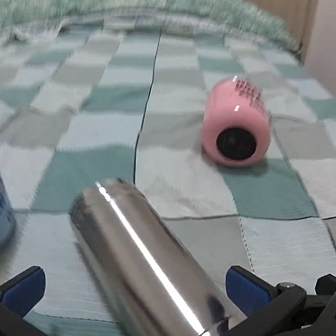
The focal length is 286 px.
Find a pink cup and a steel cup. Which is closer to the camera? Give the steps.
Pink cup: at (237, 124), depth: about 28.3 cm
Steel cup: at (145, 264), depth: about 16.6 cm
Comparison: 16.6 < 28.3
Answer: steel cup
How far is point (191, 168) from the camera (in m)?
0.309
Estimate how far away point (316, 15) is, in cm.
156.3
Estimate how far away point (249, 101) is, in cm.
29.0
